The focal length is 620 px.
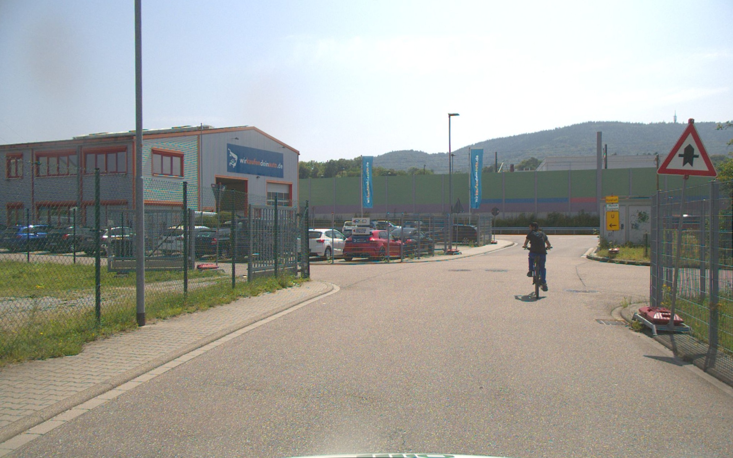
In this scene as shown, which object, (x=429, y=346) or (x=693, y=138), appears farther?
(x=693, y=138)

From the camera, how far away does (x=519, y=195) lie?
7260 centimetres

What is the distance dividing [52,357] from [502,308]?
7.65 metres

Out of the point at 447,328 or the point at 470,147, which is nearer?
the point at 447,328

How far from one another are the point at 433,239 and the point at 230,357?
2603cm

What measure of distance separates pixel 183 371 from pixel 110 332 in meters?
2.09

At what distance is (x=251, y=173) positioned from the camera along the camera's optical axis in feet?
164

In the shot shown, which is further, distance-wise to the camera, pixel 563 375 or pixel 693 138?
pixel 693 138

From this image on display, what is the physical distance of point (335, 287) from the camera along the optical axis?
15.0m

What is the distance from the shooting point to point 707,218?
8.57 meters

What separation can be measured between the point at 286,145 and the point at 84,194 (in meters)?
19.0

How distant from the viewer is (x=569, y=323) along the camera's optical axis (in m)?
10.0

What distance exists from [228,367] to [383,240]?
2147cm

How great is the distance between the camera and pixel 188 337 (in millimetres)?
7953

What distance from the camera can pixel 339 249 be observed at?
3029cm

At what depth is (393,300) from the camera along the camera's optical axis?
12343 millimetres

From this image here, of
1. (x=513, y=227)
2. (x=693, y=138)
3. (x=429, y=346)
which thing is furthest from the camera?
(x=513, y=227)

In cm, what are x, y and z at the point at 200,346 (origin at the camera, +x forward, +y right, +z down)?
(748, -209, 140)

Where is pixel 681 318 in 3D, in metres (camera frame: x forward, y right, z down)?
(9.17, 4.59, 1.31)

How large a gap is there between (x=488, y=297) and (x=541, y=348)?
543 cm

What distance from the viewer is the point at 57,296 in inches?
616

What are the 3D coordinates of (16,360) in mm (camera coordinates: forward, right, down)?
(6342, -3664, 1323)

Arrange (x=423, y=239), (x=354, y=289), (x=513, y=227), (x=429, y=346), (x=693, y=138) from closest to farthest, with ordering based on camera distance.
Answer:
(x=429, y=346) → (x=693, y=138) → (x=354, y=289) → (x=423, y=239) → (x=513, y=227)
